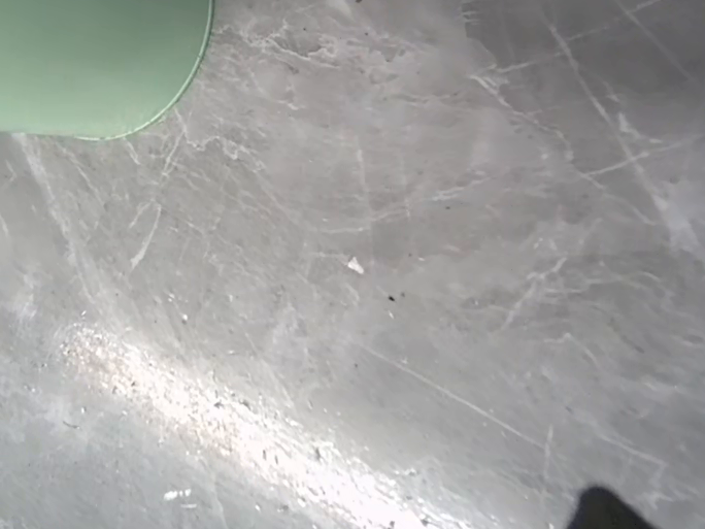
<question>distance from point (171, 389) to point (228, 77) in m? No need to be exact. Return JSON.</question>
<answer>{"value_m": 0.12}</answer>
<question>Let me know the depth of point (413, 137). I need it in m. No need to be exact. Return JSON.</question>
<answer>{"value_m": 0.25}</answer>
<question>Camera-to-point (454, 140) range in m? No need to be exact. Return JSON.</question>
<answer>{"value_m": 0.25}</answer>
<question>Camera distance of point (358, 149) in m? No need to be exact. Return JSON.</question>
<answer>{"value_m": 0.26}</answer>
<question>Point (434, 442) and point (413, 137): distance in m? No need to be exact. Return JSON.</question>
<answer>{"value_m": 0.10}</answer>
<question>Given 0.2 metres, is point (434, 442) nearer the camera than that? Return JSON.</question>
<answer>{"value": false}</answer>
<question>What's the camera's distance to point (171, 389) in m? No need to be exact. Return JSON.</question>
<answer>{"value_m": 0.28}</answer>
